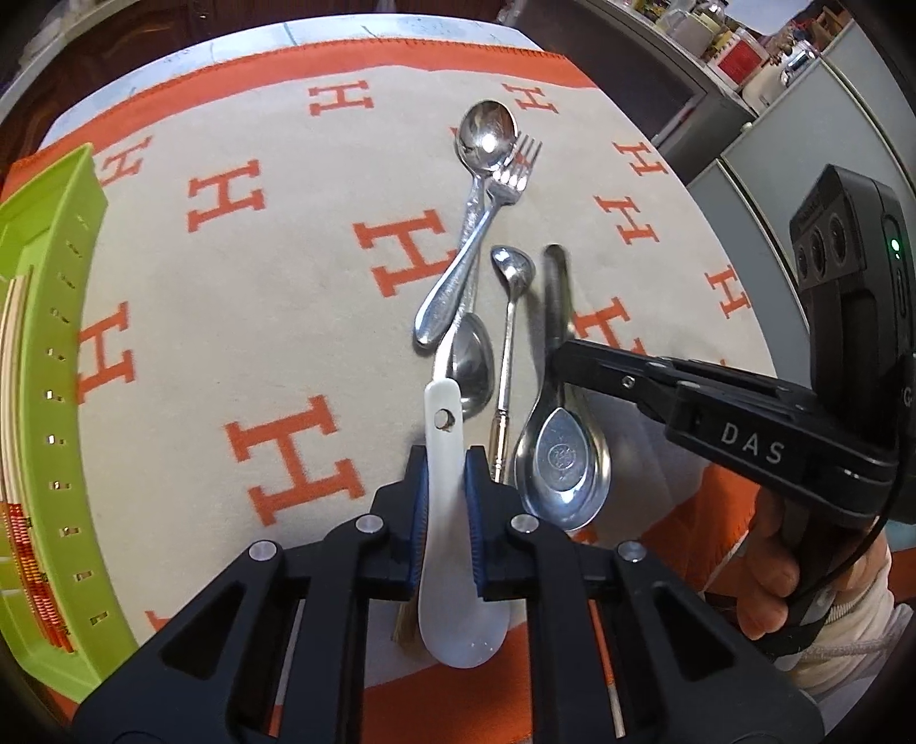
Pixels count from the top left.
**If pixels are streamed from the bottom row upward, does the large steel tablespoon at column 487, row 138 arrive after the small teaspoon at column 513, row 266?
[1] no
[2] yes**
2

**If the screen darkens row by row starting at the top, which of the steel soup spoon at column 564, row 452 or the small teaspoon at column 513, row 266 goes dark first?
[1] the small teaspoon
[2] the steel soup spoon**
1

**Treating the picture as a map oriented with north at the top, which is further south: the wooden-handled spoon at column 471, row 361 or the steel fork at column 504, row 183?
[1] the wooden-handled spoon
[2] the steel fork**
1

**With image rows numbered from the top starting at zero, is the row number of the steel fork at column 504, row 183 smaller than that of the wooden-handled spoon at column 471, row 361?
[1] yes
[2] no**
1

